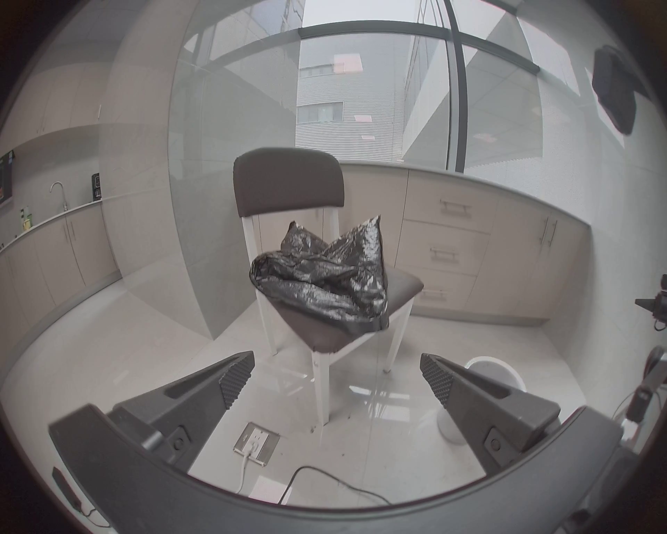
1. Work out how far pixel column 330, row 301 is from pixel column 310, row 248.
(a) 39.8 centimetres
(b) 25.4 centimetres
(b) 25.4 centimetres
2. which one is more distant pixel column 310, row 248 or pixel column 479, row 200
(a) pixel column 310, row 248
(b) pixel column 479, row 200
(b) pixel column 479, row 200
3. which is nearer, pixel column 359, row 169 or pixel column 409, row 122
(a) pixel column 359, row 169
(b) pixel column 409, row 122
(a) pixel column 359, row 169
